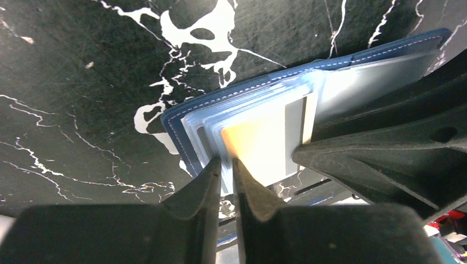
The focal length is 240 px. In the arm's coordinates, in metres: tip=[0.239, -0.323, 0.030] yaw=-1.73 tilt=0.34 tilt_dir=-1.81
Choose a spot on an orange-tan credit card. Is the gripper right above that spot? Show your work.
Orange-tan credit card: pixel (259, 145)
Spot straight below the gripper: (219, 147)
Offset right in the picture ≈ 0.020 m
Offset up in the picture ≈ 0.013 m
Picture right, in the arm's axes = (cos(yaw), sin(yaw)) = (cos(-1.73), sin(-1.73)) = (-0.159, -0.987)
Picture up, in the arm's axes = (-sin(yaw), cos(yaw)) = (0.987, -0.159)
Move = offset right × picture right + offset up × picture up = 0.020 × (-0.159, -0.987) + 0.013 × (0.987, -0.159) = (0.010, -0.022) m
Goal = tip + move = (0.239, -0.323) + (0.010, -0.022) = (0.249, -0.345) m
Length of the move = √(0.010² + (-0.022)²) = 0.024 m
Lined up (within 0.02 m)? 0.024 ≥ 0.02, so no
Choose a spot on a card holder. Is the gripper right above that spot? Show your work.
Card holder: pixel (180, 115)
Spot straight below the gripper: (219, 147)
Offset right in the picture ≈ -0.019 m
Offset up in the picture ≈ 0.042 m
Picture right, in the arm's axes = (cos(yaw), sin(yaw)) = (cos(-1.73), sin(-1.73)) = (-0.159, -0.987)
Picture up, in the arm's axes = (-sin(yaw), cos(yaw)) = (0.987, -0.159)
Move = offset right × picture right + offset up × picture up = -0.019 × (-0.159, -0.987) + 0.042 × (0.987, -0.159) = (0.044, 0.012) m
Goal = tip + move = (0.239, -0.323) + (0.044, 0.012) = (0.283, -0.311) m
Length of the move = √(0.044² + 0.012²) = 0.046 m
Lined up (within 0.02 m)? 0.046 ≥ 0.02, so no
